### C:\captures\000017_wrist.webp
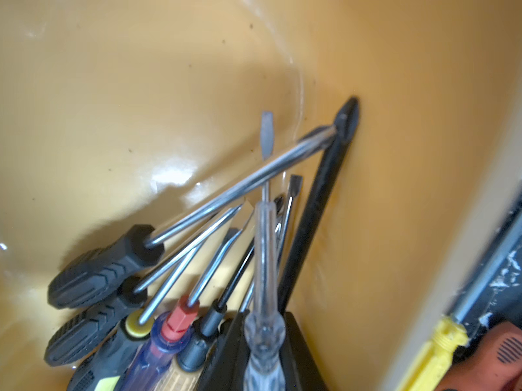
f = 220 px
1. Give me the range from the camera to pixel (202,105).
95 mm.
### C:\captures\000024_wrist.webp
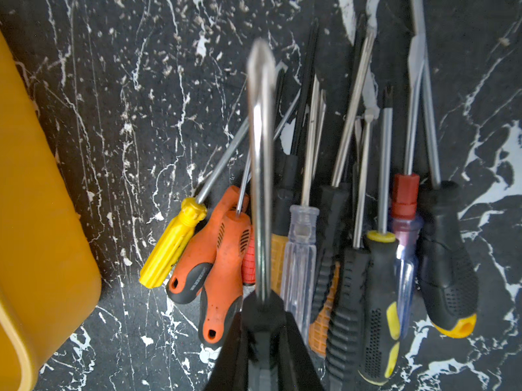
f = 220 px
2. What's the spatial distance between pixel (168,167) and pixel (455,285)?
184 mm.
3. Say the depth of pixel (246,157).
141 mm.
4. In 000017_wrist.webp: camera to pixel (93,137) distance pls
97 mm.
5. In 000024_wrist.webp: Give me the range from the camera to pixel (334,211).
117 mm.
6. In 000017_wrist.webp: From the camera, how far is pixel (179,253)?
116 mm.
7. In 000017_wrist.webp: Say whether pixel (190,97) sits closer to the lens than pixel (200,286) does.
Yes.
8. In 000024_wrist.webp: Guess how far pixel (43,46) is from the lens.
141 mm.
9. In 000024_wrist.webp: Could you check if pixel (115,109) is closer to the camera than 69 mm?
No.
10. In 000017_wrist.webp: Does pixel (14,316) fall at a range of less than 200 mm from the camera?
Yes.
